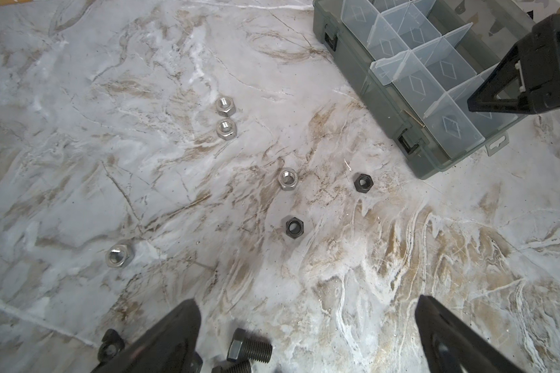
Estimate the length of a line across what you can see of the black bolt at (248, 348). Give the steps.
Physical size ≈ 4.0 cm
Endpoints: (231, 343), (271, 355)
Size in pixels = √((271 − 231)² + (355 − 343)²) = 42 px
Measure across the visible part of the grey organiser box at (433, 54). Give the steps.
Physical size ≈ 20.1 cm
Endpoints: (365, 104), (471, 28)
Size in pixels = √((471 − 365)² + (104 − 28)²) = 130 px
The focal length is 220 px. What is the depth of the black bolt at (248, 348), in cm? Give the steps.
Distance = focal length × physical size ÷ size in pixels = 220 × 4.0 ÷ 42 = 21.0 cm
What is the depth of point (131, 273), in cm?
23.7
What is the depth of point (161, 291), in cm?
23.4
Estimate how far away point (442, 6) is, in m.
0.355
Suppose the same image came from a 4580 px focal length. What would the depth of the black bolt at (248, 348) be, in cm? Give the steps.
Distance = focal length × physical size ÷ size in pixels = 4580 × 4.0 ÷ 42 = 436.2 cm
